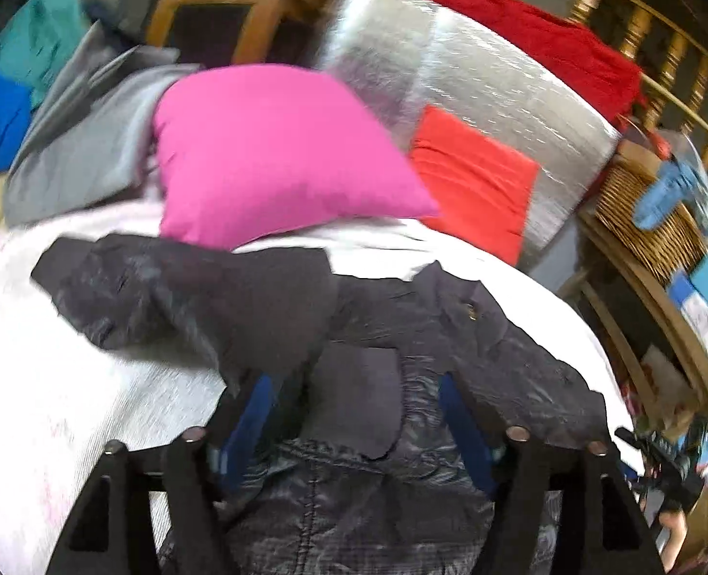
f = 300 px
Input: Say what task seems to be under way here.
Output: Folding a jacket
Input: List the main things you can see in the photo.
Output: There is a black jacket on a white cover, a pink pillow, a red cushion, a silvery panel, grey fabric, a wicker basket and black gripper arms.
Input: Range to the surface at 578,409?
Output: 0.274 metres
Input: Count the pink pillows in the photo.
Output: There is one pink pillow.
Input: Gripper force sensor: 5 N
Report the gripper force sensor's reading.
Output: The gripper force sensor reads 5 N.
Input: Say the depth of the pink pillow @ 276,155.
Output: 0.312 metres
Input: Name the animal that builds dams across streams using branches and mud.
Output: The beaver builds dams across streams using branches and mud.
